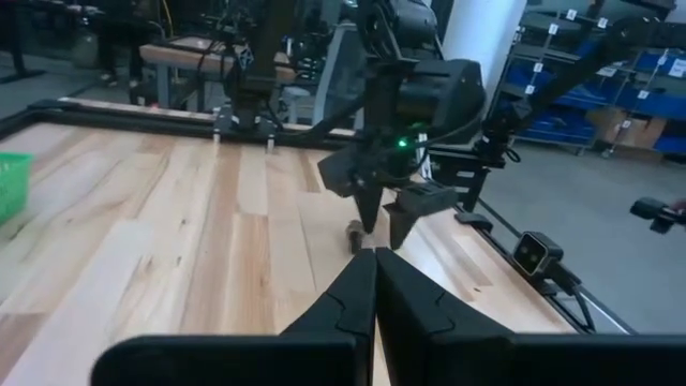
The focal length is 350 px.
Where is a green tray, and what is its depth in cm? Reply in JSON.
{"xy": [17, 188], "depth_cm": 37.5}
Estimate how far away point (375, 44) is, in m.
0.351
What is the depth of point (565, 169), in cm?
405.7
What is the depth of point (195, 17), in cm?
336.0
